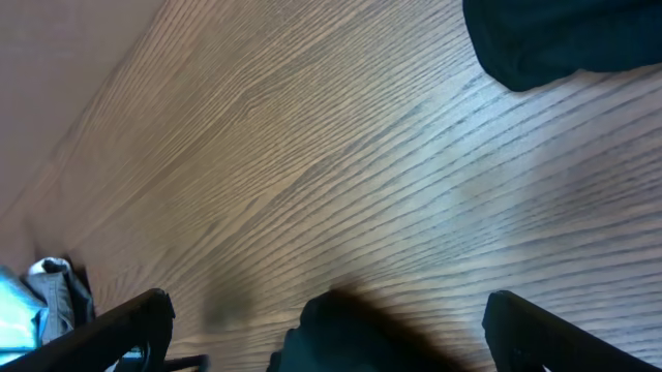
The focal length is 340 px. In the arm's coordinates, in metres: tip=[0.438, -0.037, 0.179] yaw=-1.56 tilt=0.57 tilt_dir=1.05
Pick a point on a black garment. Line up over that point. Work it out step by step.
Black garment: pixel (541, 39)
Where the gripper would land: (447, 197)
Gap right in the picture: about 0.052 m
Gap up in the picture: about 0.102 m
Picture right, in the arm's axes = (cos(yaw), sin(yaw)) = (cos(-1.56), sin(-1.56)) = (0.011, -1.000)
Picture up, in the arm's axes = (-sin(yaw), cos(yaw)) = (1.000, 0.011)
Move = gap right * picture right + gap up * picture up = 0.052 * (0.011, -1.000) + 0.102 * (1.000, 0.011) = (0.103, -0.051) m
New position = tip + move = (0.438, -0.037) + (0.103, -0.051) = (0.541, -0.088) m
Length of the move = sqrt(0.103^2 + (-0.051)^2) = 0.115 m
Already lined up (within 0.02 m)? 0.115 >= 0.02, so no
